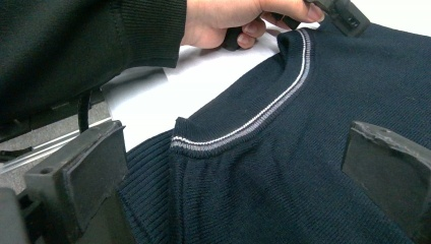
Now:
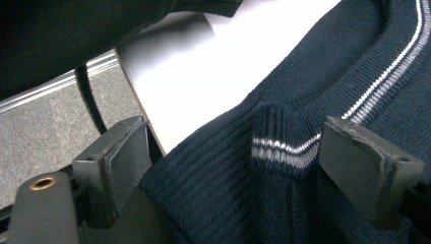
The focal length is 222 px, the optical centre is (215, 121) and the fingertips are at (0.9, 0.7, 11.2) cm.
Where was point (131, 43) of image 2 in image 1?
[113, 88]
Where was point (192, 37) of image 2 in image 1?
[152, 82]
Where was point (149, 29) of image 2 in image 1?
[125, 79]
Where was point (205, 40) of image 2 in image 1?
[161, 84]
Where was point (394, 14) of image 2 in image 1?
[286, 70]
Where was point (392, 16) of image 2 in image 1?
[285, 71]
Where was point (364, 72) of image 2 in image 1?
[256, 105]
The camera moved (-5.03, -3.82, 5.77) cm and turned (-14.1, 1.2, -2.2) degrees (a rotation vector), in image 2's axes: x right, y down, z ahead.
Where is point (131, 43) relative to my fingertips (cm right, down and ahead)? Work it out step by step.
In image 1: (113, 88)
Lens distortion: small
With the camera's turn undone = (113, 88) rotated by (14.1, -1.2, 2.2) degrees = (102, 24)
Parallax in x = 102 − 131 = -29 px
Pixels from centre = 102 − 215 = -113 px
Depth = (focal length × move right − pixels from centre × move ahead) ÷ parallax = (222 × (-5.03) − (-113) × 5.77) ÷ (-29) = (-1116.66 − (-652.01)) ÷ (-29) = -464.65 ÷ (-29) = 16.0 cm
Right of the camera = (x − centre x) × depth ÷ focal length = (131 − 215) × 16.0 ÷ 222 = -6.1 cm
Down from the camera = (y − centre y) × depth ÷ focal length = (43 − 121) × 16.0 ÷ 222 = -5.6 cm
From the fingertips = (right, down, depth) − fingertips = (-6.1, -5.6, 16.0) − (0.9, 0.7, 11.2) = (-7.0, -6.3, 4.8) cm
If I closed now, would that point be between the fingertips? no
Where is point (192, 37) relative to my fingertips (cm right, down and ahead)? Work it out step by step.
In image 1: (152, 82)
Lens distortion: small
With the camera's turn undone = (152, 82) rotated by (14.1, -1.2, 2.2) degrees = (144, 19)
Parallax in x = 144 − 192 = -48 px
Pixels from centre = 144 − 215 = -71 px
Depth = (focal length × move right − pixels from centre × move ahead) ÷ parallax = (222 × (-5.03) − (-71) × 5.77) ÷ (-48) = (-1116.66 − (-409.67)) ÷ (-48) = -706.99 ÷ (-48) = 14.7 cm
Right of the camera = (x − centre x) × depth ÷ focal length = (192 − 215) × 14.7 ÷ 222 = -1.5 cm
Down from the camera = (y − centre y) × depth ÷ focal length = (37 − 121) × 14.7 ÷ 222 = -5.6 cm
From the fingertips = (right, down, depth) − fingertips = (-1.5, -5.6, 14.7) − (0.9, 0.7, 11.2) = (-2.4, -6.3, 3.5) cm
If I closed now, would that point be between the fingertips? no
